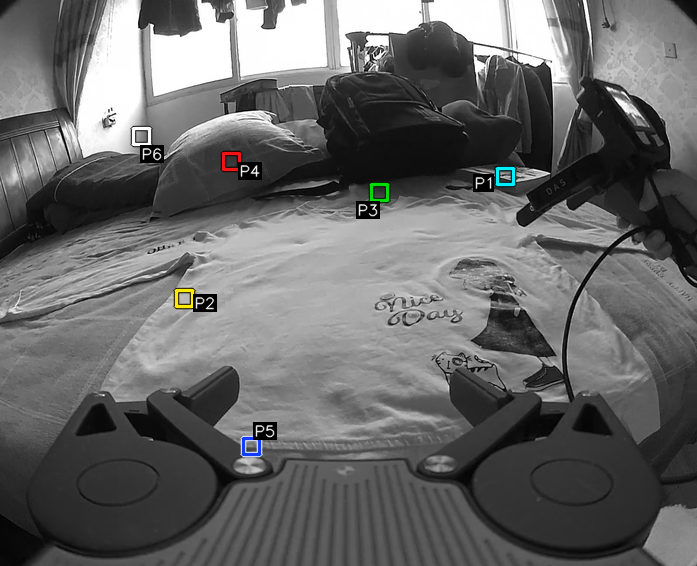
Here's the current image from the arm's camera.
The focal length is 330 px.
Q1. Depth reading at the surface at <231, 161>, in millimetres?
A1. 718mm.

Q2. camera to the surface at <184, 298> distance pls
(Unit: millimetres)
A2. 322mm.

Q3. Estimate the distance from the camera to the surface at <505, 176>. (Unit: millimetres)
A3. 729mm.

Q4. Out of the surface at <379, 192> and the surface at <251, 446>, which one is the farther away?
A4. The surface at <379, 192>.

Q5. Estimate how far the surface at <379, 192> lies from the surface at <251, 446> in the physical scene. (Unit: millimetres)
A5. 590mm.

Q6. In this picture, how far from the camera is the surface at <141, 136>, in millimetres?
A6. 2040mm.

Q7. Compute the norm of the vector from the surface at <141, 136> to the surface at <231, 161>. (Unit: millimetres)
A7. 2140mm.

